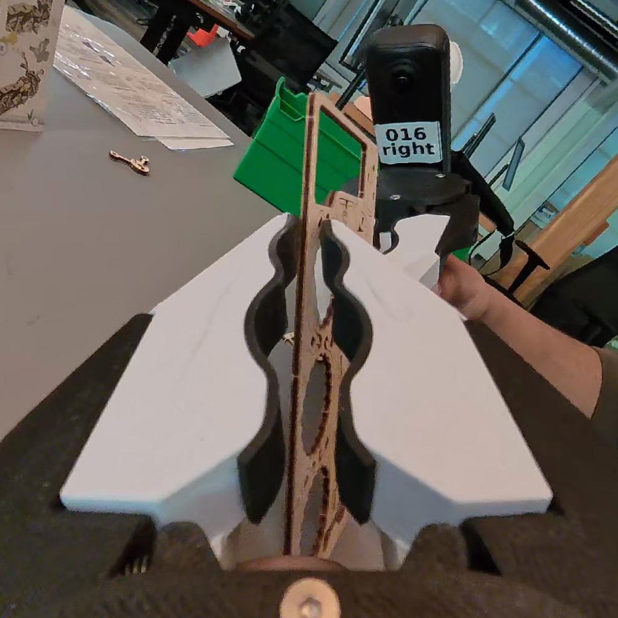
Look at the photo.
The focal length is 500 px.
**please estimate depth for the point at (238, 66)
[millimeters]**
3162 mm

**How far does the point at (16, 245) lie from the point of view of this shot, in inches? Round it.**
10 in

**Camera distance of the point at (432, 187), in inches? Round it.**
11 in

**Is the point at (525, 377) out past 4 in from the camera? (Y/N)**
N

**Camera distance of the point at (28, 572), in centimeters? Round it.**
6 cm

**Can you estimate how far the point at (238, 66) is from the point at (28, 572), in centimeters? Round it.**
353 cm

